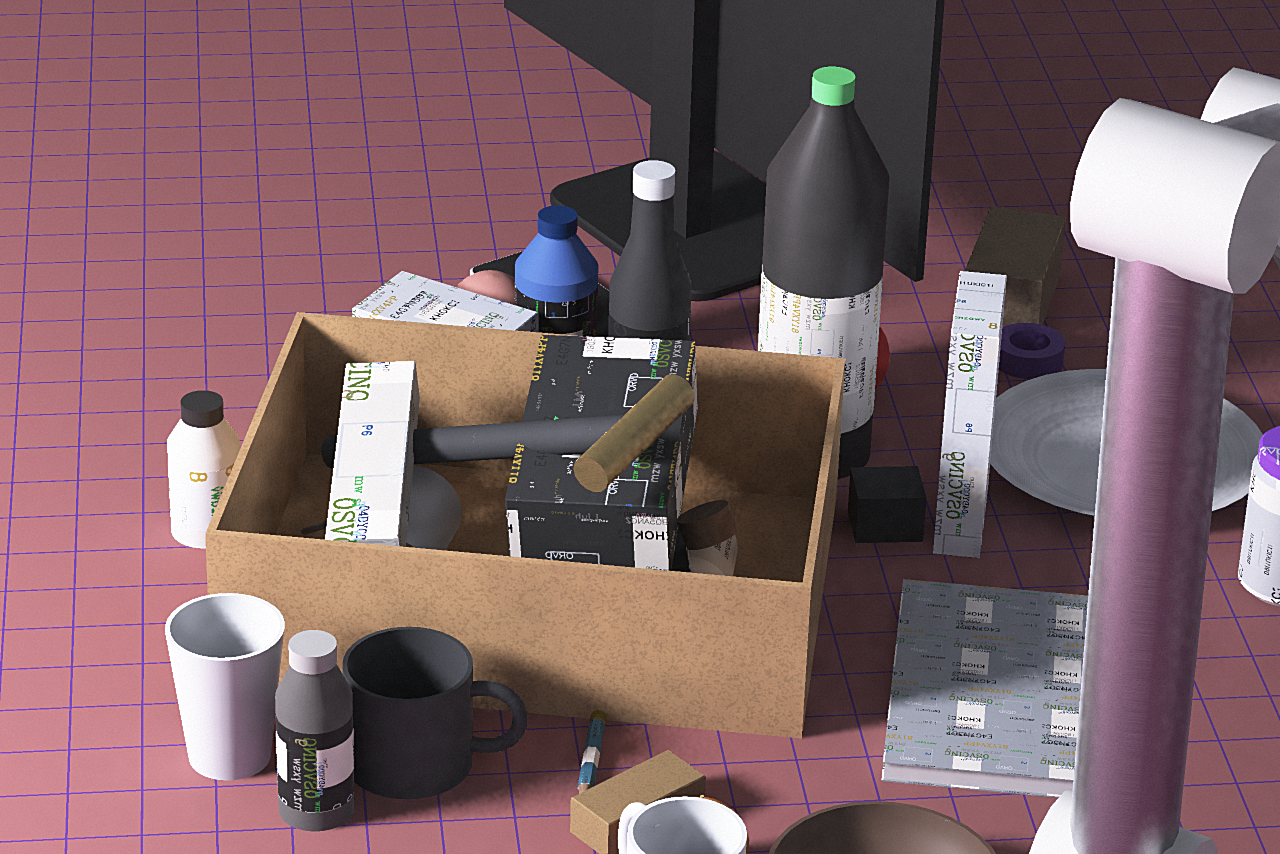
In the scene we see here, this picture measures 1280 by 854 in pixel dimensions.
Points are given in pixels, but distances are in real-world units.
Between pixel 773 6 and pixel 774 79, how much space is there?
61 mm

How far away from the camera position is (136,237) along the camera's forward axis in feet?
9.898

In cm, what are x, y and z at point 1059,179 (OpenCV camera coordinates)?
(35.9, -21.2, 314.9)

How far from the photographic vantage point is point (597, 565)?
2402 millimetres

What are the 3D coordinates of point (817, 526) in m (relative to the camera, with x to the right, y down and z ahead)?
(0.118, 0.066, 2.449)

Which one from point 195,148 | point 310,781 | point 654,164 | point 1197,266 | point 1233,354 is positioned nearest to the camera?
point 1197,266

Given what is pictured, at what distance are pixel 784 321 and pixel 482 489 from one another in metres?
0.254

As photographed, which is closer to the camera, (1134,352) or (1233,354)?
(1134,352)

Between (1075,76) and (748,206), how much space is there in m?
0.416

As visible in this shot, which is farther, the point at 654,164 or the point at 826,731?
the point at 654,164

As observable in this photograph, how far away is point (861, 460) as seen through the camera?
273.5 cm

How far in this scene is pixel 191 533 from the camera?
103.13 inches

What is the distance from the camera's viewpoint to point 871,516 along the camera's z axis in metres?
2.642

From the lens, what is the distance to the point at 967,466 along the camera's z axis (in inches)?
102.42

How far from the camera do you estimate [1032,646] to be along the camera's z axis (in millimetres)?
2520

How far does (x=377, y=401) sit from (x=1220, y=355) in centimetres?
81.6

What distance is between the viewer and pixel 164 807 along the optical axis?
236.5 centimetres
